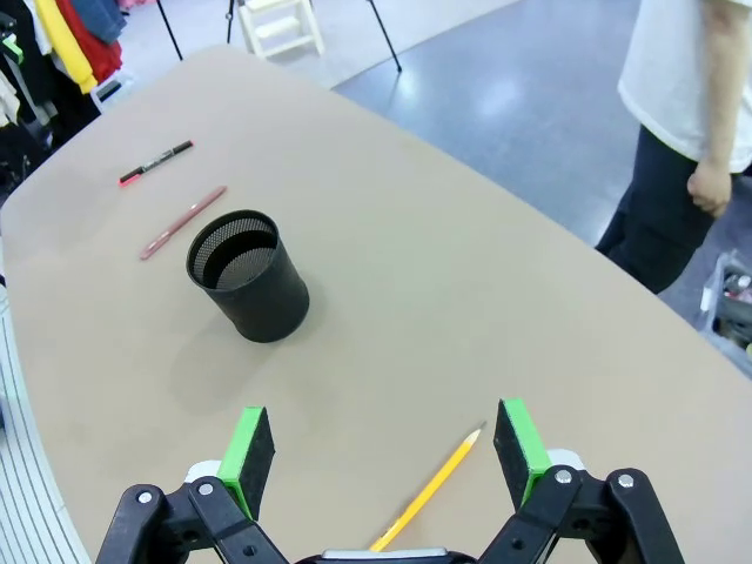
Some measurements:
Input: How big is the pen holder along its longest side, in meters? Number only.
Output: 0.124
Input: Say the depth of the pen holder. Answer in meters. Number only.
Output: 0.396
